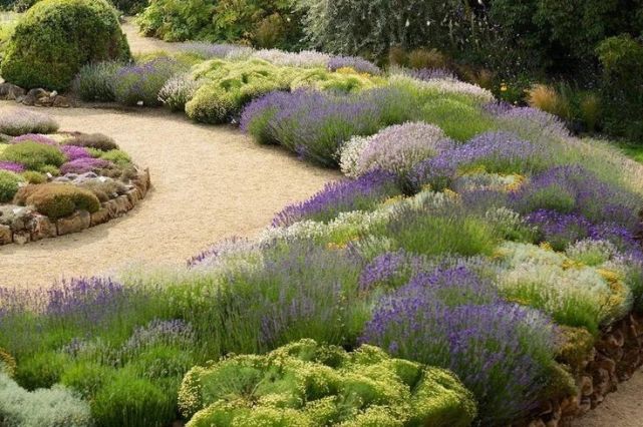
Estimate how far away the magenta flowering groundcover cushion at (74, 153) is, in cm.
938.3
